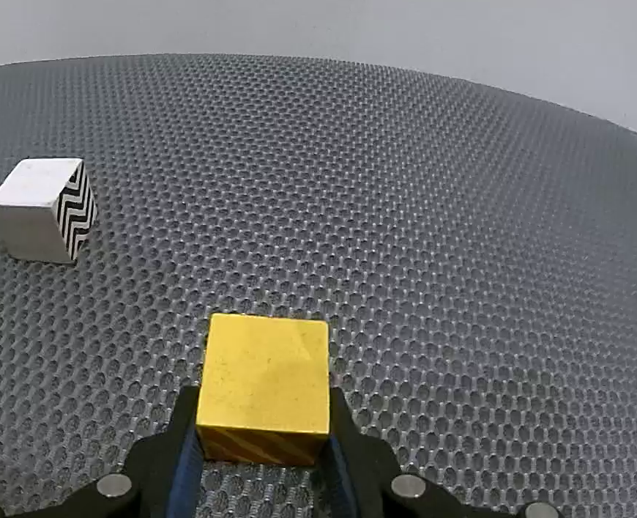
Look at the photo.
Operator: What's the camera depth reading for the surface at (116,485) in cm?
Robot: about 6.9 cm
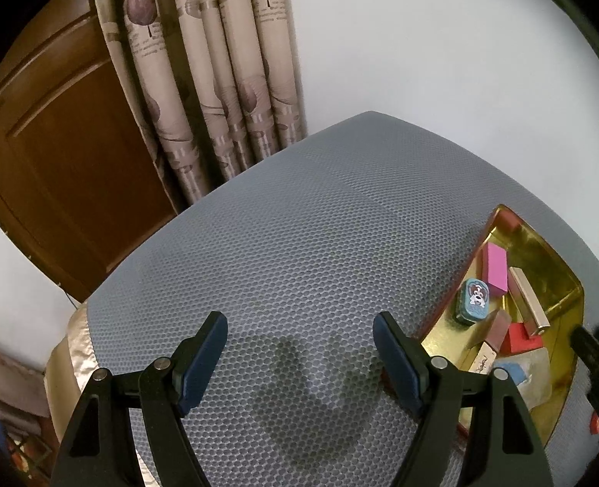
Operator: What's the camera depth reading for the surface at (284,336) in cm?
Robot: about 19.1 cm
